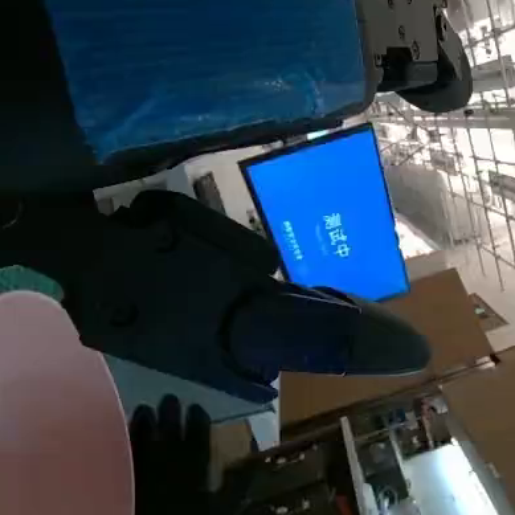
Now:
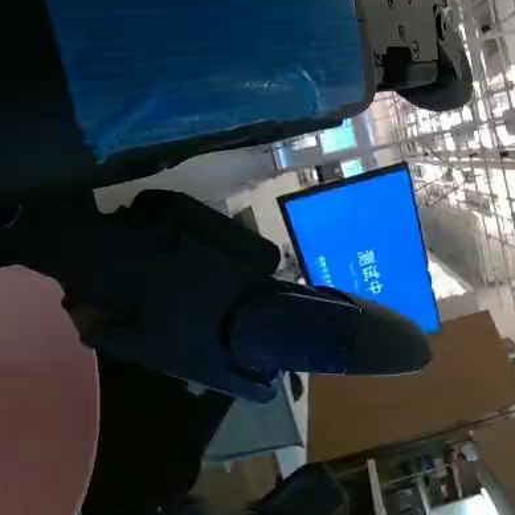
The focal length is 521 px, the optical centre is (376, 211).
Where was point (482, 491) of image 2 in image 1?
[452, 441]
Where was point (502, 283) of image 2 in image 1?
[468, 241]
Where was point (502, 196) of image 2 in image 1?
[467, 155]
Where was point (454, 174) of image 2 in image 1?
[419, 133]
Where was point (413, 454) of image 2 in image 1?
[385, 409]
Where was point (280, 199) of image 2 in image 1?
[241, 163]
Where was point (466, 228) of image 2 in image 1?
[432, 187]
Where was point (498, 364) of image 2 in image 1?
[466, 321]
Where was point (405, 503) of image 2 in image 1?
[379, 456]
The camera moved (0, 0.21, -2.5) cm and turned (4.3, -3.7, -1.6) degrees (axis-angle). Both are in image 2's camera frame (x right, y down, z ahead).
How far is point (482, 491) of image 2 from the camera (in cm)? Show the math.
Same point in image 1: (452, 441)
Lens distortion: small
Without the rotation = (452, 441) rotated by (-4.3, 3.7, 1.6) degrees = (483, 495)
Shift in y = 495 − 491 = 4 px, too small to triangulate
Estimated depth ≈ 343.9 cm
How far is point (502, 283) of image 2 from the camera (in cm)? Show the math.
Same point in image 1: (468, 241)
Lens distortion: small
Without the rotation = (468, 241) rotated by (-4.3, 3.7, 1.6) degrees = (503, 284)
Shift in x = 503 − 502 = 1 px, too small to triangulate
Estimated depth ≈ 566.3 cm
